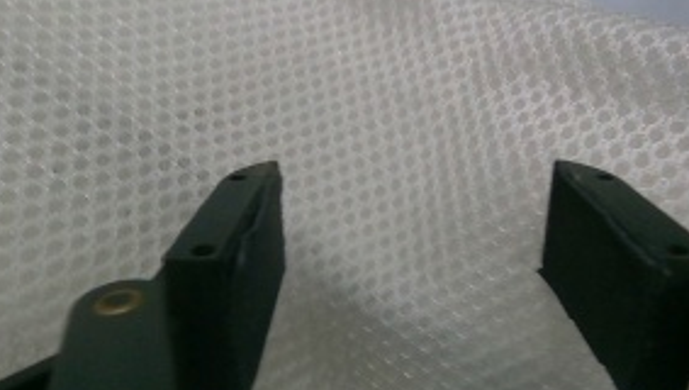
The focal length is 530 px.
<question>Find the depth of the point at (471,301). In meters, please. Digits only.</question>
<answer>0.161</answer>
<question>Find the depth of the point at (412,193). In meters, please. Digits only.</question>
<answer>0.179</answer>
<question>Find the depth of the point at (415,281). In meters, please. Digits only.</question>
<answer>0.166</answer>
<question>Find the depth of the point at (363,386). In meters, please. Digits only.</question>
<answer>0.157</answer>
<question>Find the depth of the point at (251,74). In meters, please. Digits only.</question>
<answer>0.187</answer>
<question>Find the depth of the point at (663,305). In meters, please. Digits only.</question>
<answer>0.074</answer>
